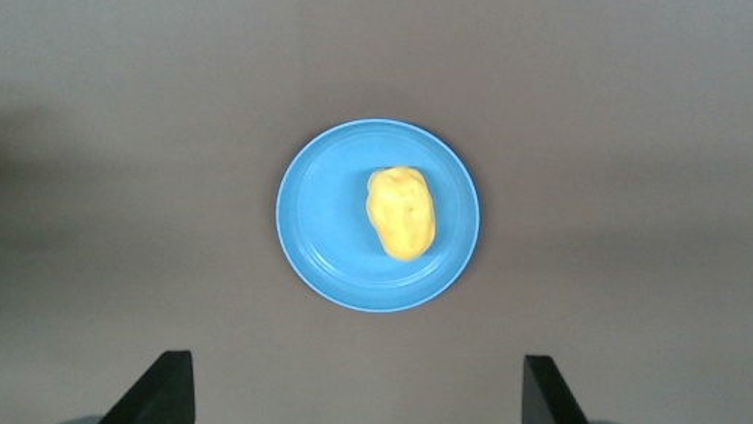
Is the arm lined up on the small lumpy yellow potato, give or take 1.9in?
Yes
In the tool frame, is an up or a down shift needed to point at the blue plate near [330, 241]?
Down
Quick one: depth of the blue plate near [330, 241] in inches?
22.4in
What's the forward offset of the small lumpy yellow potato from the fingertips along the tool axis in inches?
13.6in
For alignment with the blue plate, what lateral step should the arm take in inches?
Left 2.2in
